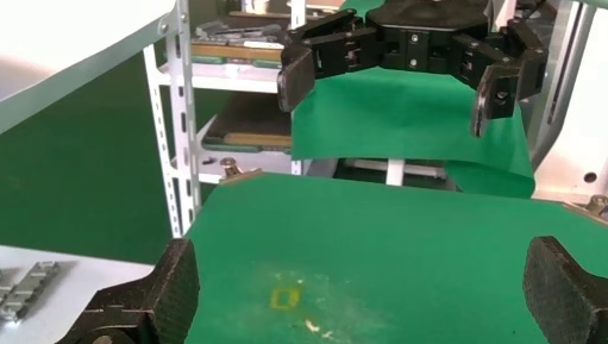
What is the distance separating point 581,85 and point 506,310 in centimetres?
173.2

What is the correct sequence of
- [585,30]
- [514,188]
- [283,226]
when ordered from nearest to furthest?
[283,226], [514,188], [585,30]

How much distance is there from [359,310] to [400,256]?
120 millimetres

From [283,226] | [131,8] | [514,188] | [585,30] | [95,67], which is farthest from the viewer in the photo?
[585,30]

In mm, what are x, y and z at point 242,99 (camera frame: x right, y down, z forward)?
(-267, -312, 2311)

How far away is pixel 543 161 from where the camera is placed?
2.086 metres

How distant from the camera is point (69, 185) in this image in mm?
2444

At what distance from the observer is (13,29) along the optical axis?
1.781 ft

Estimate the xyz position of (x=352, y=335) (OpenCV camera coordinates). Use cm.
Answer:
(5.3, 17.5, 54.1)

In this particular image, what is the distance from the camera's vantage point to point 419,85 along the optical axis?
1.402 meters

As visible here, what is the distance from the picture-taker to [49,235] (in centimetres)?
211.0

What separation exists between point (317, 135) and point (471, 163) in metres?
0.457

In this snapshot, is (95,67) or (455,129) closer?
(95,67)

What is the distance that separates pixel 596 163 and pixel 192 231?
1964 mm

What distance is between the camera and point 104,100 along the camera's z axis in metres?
3.373

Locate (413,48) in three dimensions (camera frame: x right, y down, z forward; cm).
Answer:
(6.8, -7.6, 32.8)

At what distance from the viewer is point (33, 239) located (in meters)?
2.077

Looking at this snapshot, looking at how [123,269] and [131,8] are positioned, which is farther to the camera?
[123,269]

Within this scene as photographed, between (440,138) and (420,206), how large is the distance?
2.394 feet

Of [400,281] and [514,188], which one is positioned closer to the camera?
[400,281]

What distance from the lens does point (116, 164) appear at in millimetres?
2641

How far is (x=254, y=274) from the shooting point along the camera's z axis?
624 mm

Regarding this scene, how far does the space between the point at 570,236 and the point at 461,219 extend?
0.157 m
